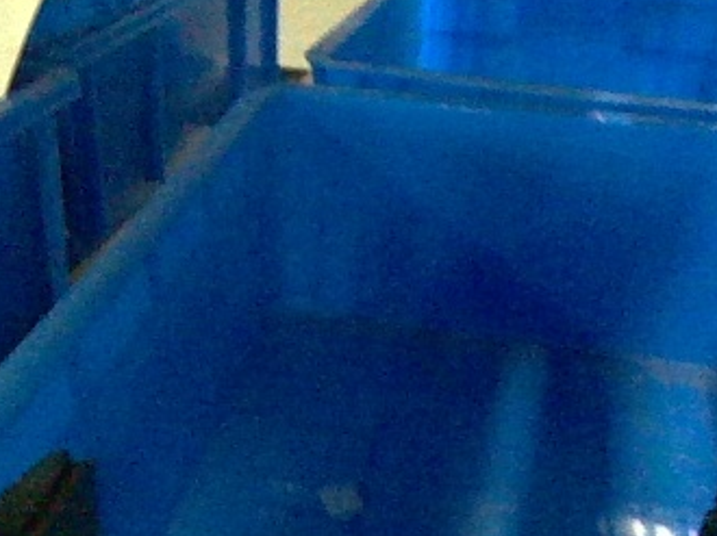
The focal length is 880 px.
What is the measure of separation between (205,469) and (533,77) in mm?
617

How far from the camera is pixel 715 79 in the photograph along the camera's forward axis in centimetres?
81.0

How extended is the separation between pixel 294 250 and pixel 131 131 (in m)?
0.194

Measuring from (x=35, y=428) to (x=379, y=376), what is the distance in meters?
0.281

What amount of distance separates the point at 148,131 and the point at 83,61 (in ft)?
0.422

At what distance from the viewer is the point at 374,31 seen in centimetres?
71.2

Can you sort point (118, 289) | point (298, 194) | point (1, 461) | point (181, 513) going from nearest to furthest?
point (1, 461)
point (118, 289)
point (181, 513)
point (298, 194)

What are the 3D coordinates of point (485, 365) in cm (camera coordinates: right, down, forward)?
(7.8, 6.1, 54.3)

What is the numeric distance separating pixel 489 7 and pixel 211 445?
61.3 centimetres

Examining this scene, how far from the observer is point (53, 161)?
537 millimetres

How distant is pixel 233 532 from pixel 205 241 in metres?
0.143

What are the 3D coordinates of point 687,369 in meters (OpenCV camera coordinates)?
(0.201, 0.063, 0.539)

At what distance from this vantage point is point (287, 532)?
42.8cm

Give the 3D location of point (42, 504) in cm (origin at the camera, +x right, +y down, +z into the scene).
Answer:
(-3.3, 2.5, 9.1)

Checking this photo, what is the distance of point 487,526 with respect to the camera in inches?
17.25

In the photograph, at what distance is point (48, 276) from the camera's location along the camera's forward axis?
55.9cm

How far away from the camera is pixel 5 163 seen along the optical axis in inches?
19.31

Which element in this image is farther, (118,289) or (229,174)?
(229,174)

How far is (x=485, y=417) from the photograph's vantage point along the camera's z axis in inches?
19.92

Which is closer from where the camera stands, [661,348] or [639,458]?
[639,458]

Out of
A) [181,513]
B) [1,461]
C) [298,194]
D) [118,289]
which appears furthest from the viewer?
[298,194]

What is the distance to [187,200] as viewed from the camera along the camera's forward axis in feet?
1.291
